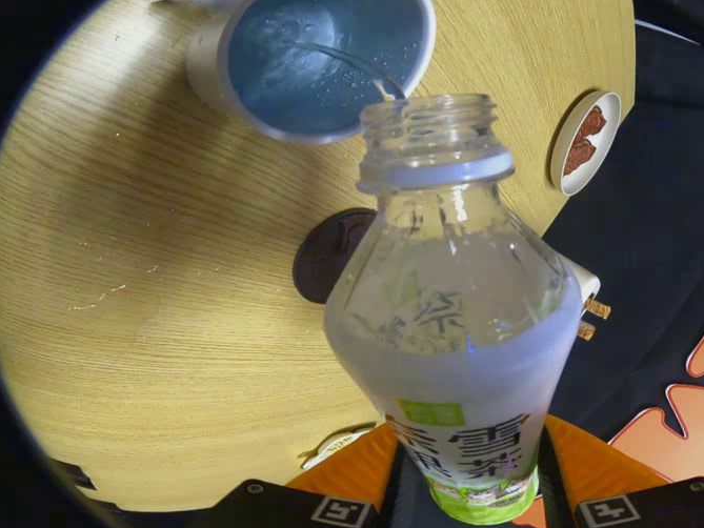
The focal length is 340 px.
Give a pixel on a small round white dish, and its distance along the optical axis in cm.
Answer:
(584, 143), 39.1 cm

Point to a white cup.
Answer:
(319, 49)

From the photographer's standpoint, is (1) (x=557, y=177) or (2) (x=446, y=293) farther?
(1) (x=557, y=177)

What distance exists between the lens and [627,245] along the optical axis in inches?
18.52

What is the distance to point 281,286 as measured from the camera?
0.978 feet

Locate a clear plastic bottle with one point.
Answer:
(450, 302)

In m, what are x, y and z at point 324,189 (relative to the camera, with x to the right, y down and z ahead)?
(-0.024, -0.064, 0.261)

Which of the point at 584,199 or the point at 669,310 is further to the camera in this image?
the point at 584,199

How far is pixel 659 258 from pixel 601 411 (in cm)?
34.2

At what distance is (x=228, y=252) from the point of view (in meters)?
0.245

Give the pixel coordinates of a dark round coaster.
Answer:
(325, 256)

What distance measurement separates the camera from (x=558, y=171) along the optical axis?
1.303 feet

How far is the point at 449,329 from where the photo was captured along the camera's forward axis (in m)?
0.064

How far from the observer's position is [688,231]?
39.4cm

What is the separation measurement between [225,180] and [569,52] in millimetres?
410

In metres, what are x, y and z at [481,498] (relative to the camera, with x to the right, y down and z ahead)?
(0.042, 0.113, 0.106)

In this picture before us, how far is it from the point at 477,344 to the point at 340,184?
0.742 feet

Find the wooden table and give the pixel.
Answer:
(145,302)

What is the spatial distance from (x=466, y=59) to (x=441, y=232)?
0.882ft

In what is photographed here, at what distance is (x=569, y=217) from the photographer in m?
0.558

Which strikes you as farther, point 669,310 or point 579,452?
point 669,310

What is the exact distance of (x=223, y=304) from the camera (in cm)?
27.0
